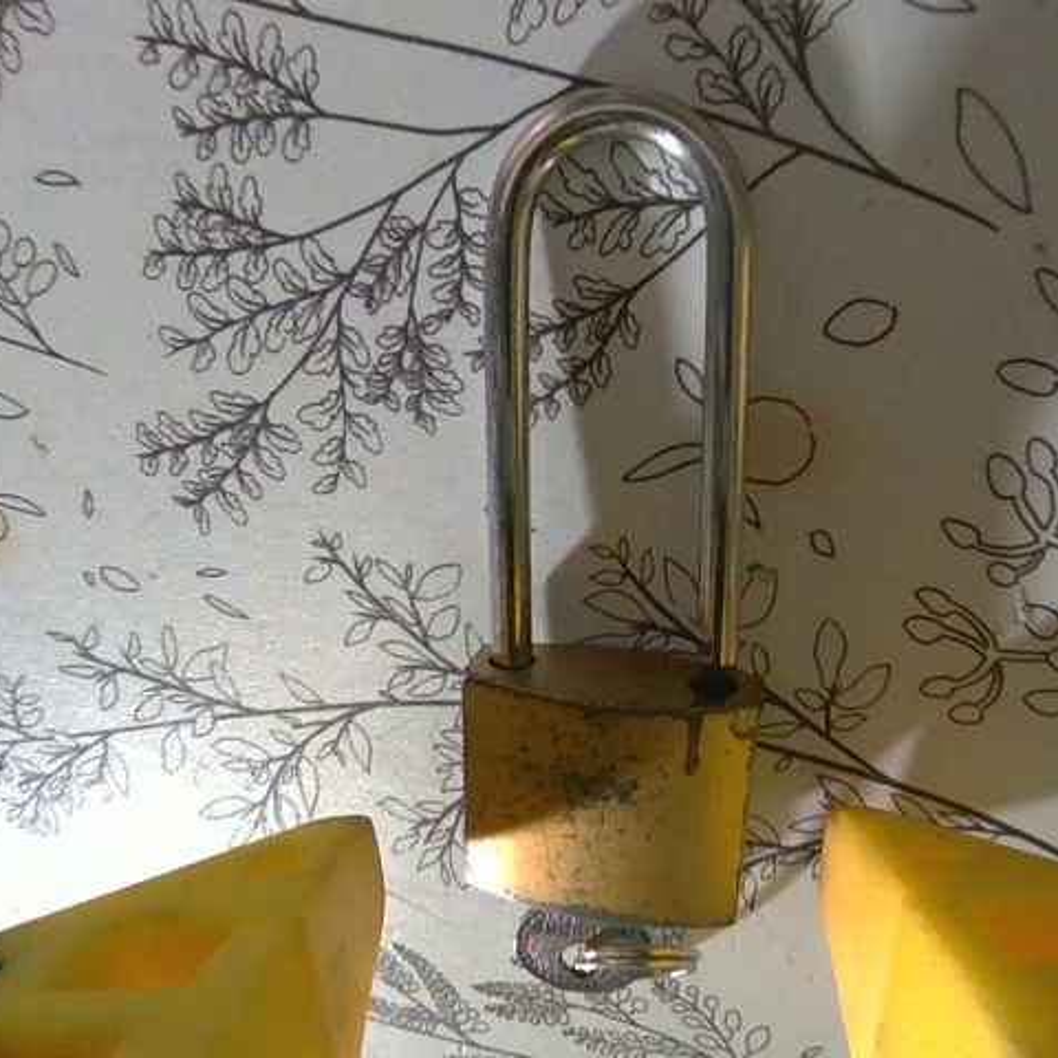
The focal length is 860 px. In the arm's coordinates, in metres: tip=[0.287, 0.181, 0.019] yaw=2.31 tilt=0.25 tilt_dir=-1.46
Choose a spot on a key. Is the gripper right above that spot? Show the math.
Key: at (567, 953)
Spot straight below the gripper: (601, 856)
Gap right in the image ≈ -0.006 m
Gap up in the image ≈ -0.022 m
Image right, in the arm's axes = (cos(yaw), sin(yaw)) = (cos(2.31), sin(2.31)) = (-0.674, 0.739)
Image up, in the arm's axes = (-sin(yaw), cos(yaw)) = (-0.739, -0.674)
Move = gap right × image right + gap up × image up = -0.006 × (-0.674, 0.739) + (-0.022) × (-0.739, -0.674) = (0.020, 0.010) m
Target = tip + move = (0.287, 0.181) + (0.020, 0.010) = (0.307, 0.191) m
Length of the move = √(0.020² + 0.010²) = 0.022 m
Lined up (within 0.02 m)? 0.022 ≥ 0.02, so no
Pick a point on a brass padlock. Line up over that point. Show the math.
Brass padlock: at (611, 776)
Spot straight below the gripper: (601, 856)
Gap right in the image ≈ 0.003 m
Gap up in the image ≈ 0.014 m
Image right, in the arm's axes = (cos(yaw), sin(yaw)) = (cos(2.31), sin(2.31)) = (-0.674, 0.739)
Image up, in the arm's axes = (-sin(yaw), cos(yaw)) = (-0.739, -0.674)
Move = gap right × image right + gap up × image up = 0.003 × (-0.674, 0.739) + 0.014 × (-0.739, -0.674) = (-0.012, -0.007) m
Target = tip + move = (0.287, 0.181) + (-0.012, -0.007) = (0.275, 0.174) m
Length of the move = √((-0.012)² + (-0.007)²) = 0.014 m
Lined up before the move (within 0.02 m)? 0.014 < 0.02, so yes
